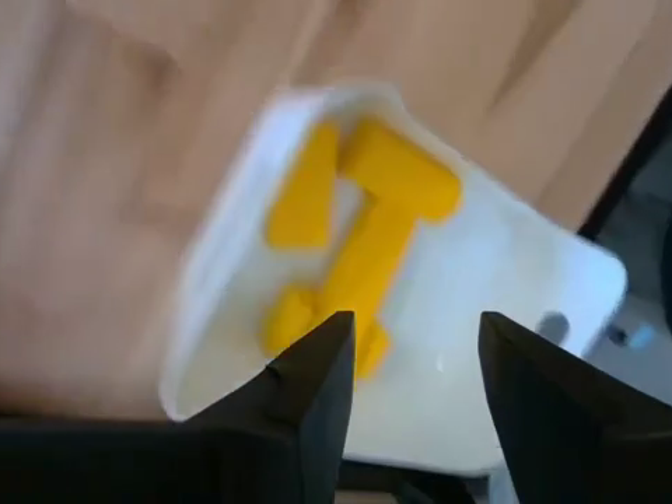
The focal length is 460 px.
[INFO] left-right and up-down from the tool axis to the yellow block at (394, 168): left: 0.5 cm, up: 2.2 cm
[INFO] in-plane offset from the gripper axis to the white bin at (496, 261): right: 6.3 cm, down: 4.8 cm
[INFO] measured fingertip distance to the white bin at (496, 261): 19.6 cm
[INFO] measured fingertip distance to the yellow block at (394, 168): 11.6 cm
